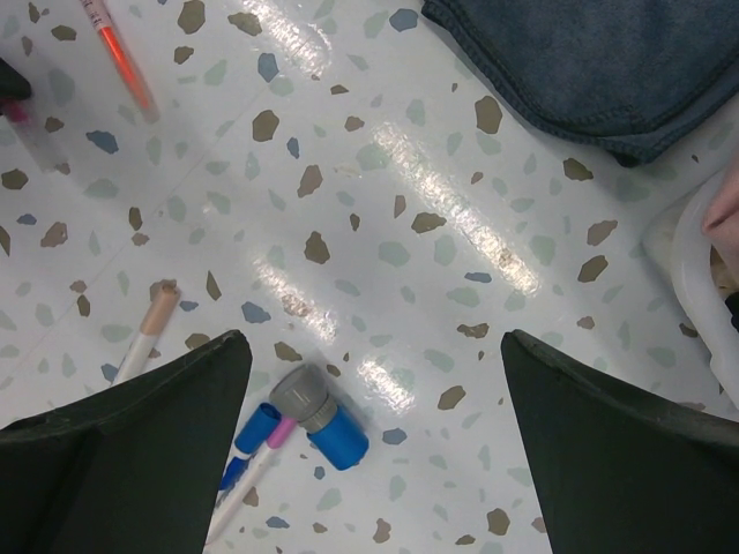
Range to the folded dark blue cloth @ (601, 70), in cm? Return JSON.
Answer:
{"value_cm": 24.8}
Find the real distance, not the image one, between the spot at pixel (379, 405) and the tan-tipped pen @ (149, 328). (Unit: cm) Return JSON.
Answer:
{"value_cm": 15.2}
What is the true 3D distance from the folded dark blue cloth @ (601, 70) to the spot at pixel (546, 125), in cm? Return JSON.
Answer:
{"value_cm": 4.1}
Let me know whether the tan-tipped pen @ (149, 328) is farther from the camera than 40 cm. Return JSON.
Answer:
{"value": false}
